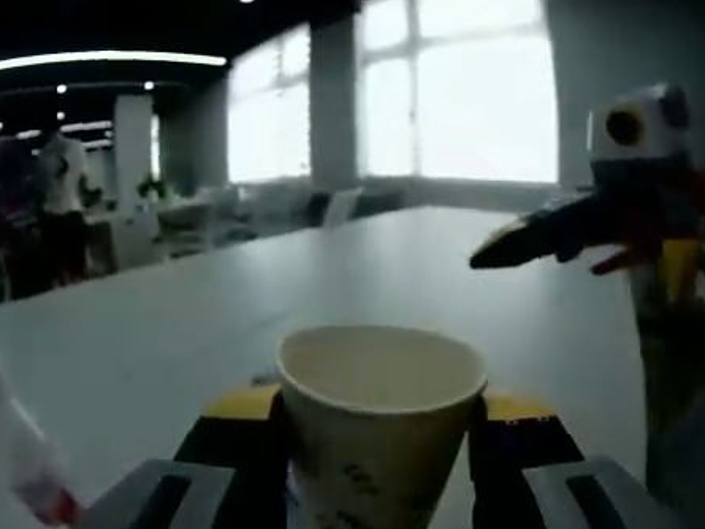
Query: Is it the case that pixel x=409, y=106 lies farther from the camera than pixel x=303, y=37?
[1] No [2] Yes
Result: 1
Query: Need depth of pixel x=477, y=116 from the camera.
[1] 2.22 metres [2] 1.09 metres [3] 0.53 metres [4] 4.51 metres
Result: 1
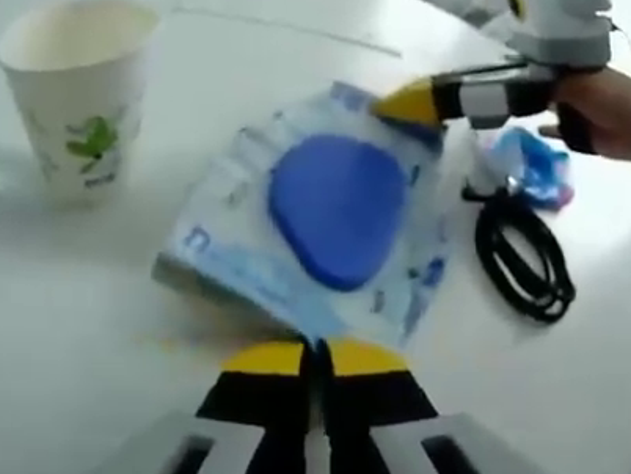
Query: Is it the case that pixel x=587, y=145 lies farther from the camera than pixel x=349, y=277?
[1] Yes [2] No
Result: 1
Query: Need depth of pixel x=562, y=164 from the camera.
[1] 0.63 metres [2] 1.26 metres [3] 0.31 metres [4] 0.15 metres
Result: 3
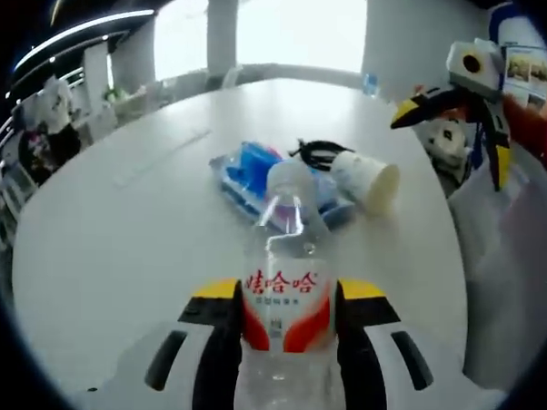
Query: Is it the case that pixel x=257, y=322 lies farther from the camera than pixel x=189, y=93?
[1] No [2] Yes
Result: 1
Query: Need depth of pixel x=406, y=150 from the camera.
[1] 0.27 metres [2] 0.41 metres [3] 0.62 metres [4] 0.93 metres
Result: 2
